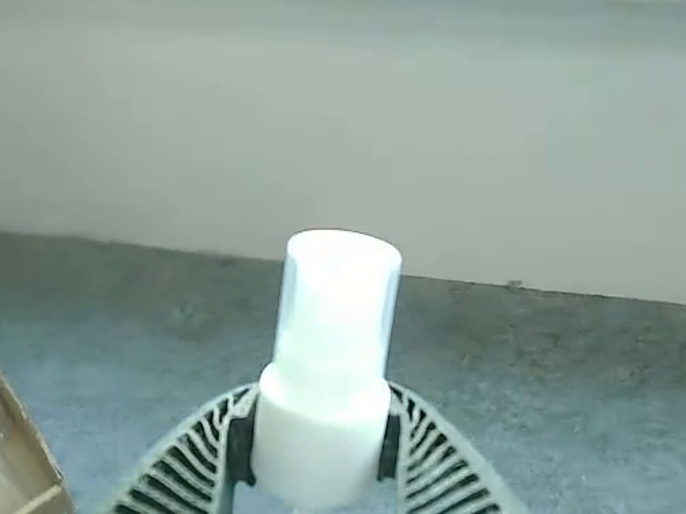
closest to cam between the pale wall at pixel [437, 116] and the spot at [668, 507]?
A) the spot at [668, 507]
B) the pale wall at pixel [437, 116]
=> A) the spot at [668, 507]
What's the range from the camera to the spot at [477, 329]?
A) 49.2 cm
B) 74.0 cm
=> A) 49.2 cm
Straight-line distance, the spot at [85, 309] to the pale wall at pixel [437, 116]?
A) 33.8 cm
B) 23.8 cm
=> A) 33.8 cm
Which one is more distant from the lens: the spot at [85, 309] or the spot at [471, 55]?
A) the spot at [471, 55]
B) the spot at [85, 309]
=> B) the spot at [85, 309]
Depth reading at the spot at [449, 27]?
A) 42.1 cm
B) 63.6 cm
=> A) 42.1 cm
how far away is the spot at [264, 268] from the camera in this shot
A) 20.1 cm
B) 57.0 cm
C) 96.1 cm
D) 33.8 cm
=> B) 57.0 cm
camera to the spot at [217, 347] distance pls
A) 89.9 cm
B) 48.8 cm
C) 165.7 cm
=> B) 48.8 cm
